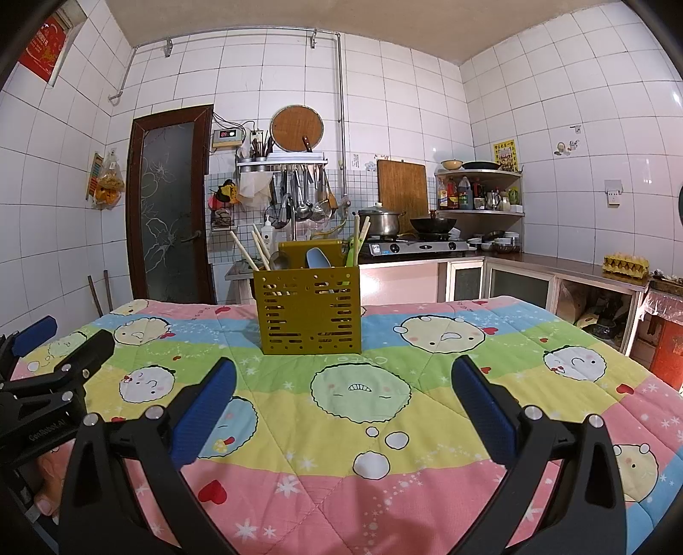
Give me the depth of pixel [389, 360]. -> 34.4cm
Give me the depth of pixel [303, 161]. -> 160.6cm
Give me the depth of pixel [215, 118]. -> 141.2cm
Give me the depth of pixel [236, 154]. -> 150.6cm
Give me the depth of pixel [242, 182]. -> 141.1cm
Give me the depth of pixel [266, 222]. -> 162.6cm
